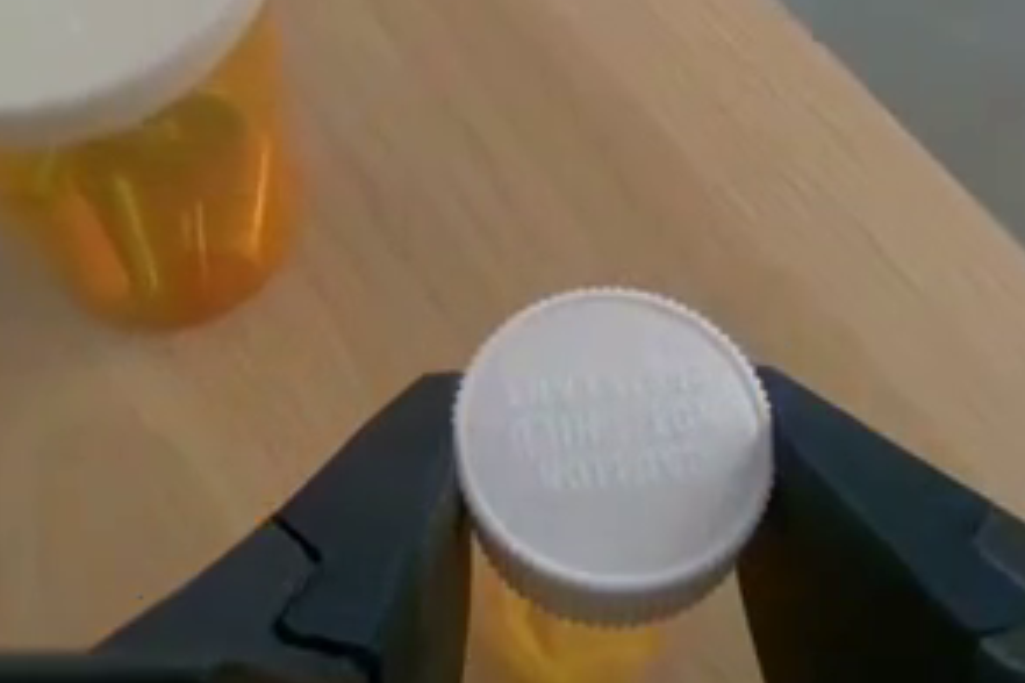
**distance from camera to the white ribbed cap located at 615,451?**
9 centimeters

